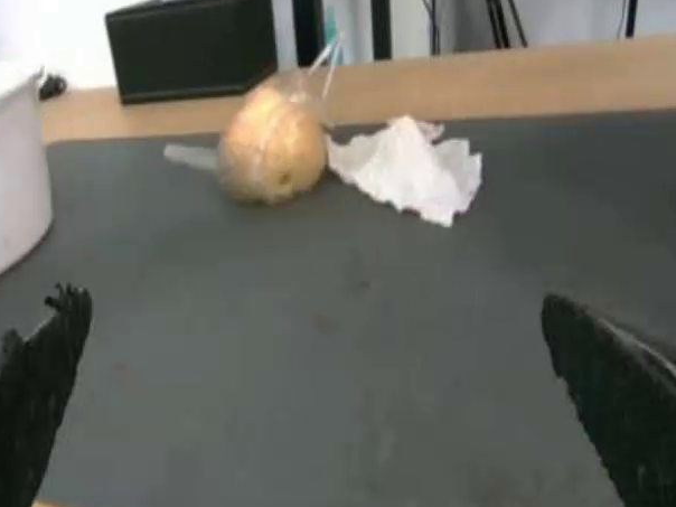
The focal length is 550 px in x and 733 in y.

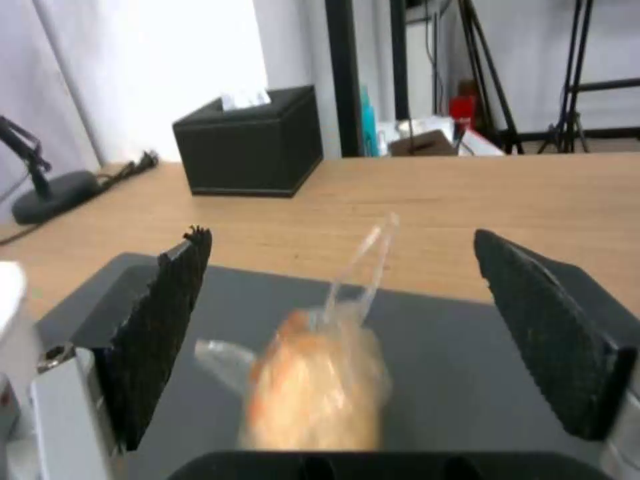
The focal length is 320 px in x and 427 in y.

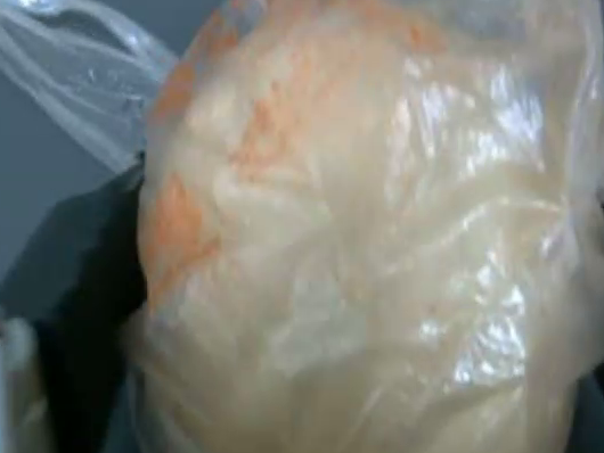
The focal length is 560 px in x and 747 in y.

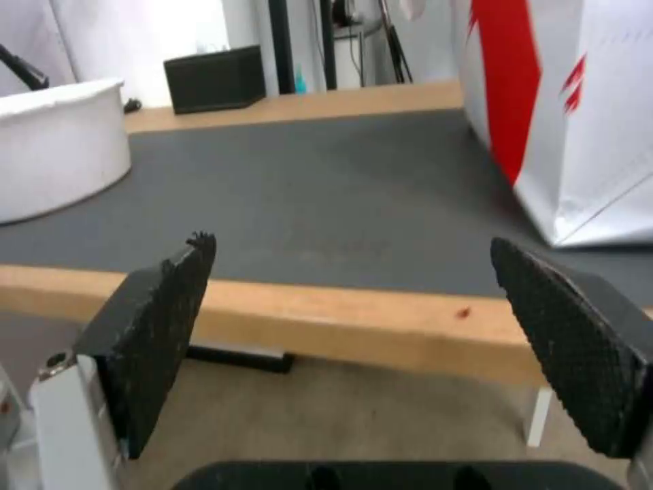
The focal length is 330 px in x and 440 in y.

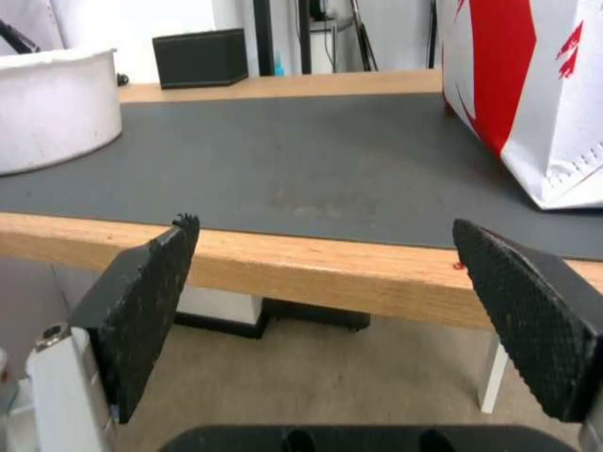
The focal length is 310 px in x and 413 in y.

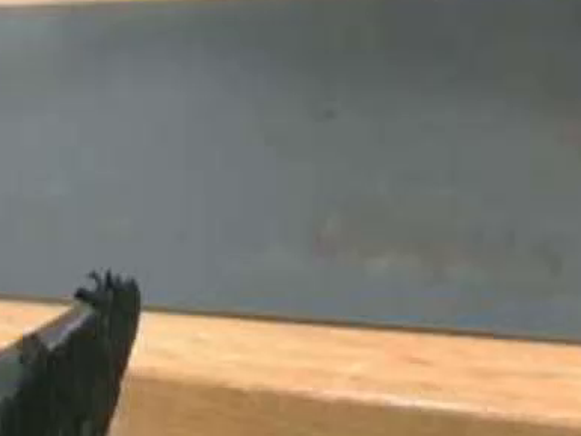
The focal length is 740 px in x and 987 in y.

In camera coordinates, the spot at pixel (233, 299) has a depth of 26.0 cm.
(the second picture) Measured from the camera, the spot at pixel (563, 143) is 182.3 cm away.
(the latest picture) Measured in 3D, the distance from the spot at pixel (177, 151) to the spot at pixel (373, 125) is 9.9 cm.
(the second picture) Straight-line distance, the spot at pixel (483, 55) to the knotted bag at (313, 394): 260.0 cm.
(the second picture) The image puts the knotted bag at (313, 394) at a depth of 18.0 cm.
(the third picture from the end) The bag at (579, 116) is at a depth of 20.0 cm.
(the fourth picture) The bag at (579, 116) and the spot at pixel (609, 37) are 3.3 cm apart.
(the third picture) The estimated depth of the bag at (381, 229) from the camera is 8.3 cm.
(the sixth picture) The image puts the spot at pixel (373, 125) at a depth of 37.2 cm.
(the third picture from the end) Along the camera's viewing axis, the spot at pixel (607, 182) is 20.7 cm out.
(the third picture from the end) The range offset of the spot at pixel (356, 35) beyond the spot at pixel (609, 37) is 161.1 cm.
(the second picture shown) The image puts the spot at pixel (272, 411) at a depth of 18.3 cm.
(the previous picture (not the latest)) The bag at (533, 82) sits 20.9 cm from the camera.
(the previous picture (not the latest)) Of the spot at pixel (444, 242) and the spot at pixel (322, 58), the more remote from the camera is the spot at pixel (322, 58).
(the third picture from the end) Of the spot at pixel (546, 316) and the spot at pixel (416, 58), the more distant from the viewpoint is the spot at pixel (416, 58).
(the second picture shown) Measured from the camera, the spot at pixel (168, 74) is 64.1 cm away.
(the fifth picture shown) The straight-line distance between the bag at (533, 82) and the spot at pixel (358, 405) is 97.5 cm.
